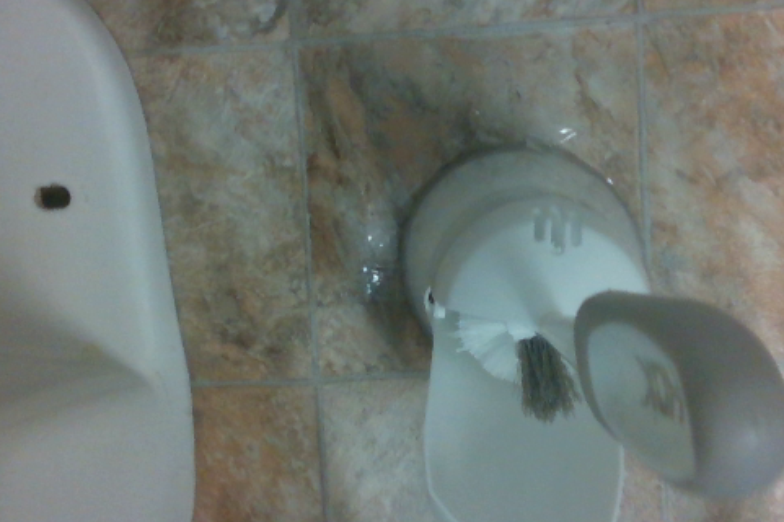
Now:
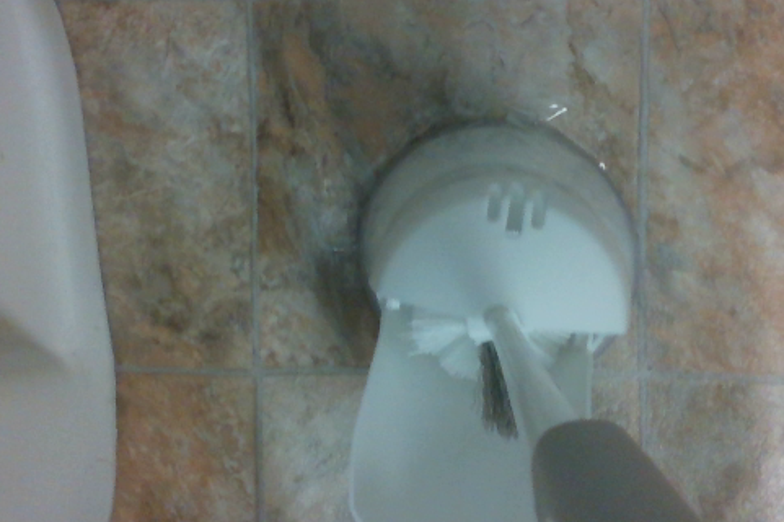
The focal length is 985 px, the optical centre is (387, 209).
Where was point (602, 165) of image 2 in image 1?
[609, 180]
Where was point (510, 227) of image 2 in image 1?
[555, 245]
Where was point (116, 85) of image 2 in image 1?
[179, 130]
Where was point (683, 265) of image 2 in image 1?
[684, 265]
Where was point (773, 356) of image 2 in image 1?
[766, 338]
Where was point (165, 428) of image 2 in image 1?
[236, 430]
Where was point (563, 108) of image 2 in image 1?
[572, 132]
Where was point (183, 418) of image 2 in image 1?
[251, 421]
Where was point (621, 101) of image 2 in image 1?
[624, 125]
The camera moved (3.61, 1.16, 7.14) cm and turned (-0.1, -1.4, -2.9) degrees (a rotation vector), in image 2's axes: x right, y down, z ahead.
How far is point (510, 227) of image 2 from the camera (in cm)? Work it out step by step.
Match in image 1: (555, 245)
Lens distortion: small
With the camera's turn undone = (555, 245) rotated by (0.1, 1.4, 2.9) degrees = (578, 253)
Parallax in x = 578 - 510 = 68 px
Pixels from centre = 578 - 387 = 191 px
Depth = (focal length × move right - pixels from centre × move ahead) / parallax = (985 × 3.61 - 191 × 7.14) / 68 = (3555.85 - 1363.74) / 68 = 2192.11 / 68 = 32.2 cm
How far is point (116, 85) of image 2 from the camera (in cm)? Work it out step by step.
Match in image 1: (179, 130)
Lens distortion: small
With the camera's turn undone = (179, 130) rotated by (0.1, 1.4, 2.9) degrees = (208, 119)
Parallax in x = 208 - 116 = 92 px
Pixels from centre = 208 - 387 = -179 px
Depth = (focal length × move right - pixels from centre × move ahead) / parallax = (985 × 3.61 - (-179) × 7.14) / 92 = (3555.85 - (-1278.06)) / 92 = 4833.91 / 92 = 52.5 cm
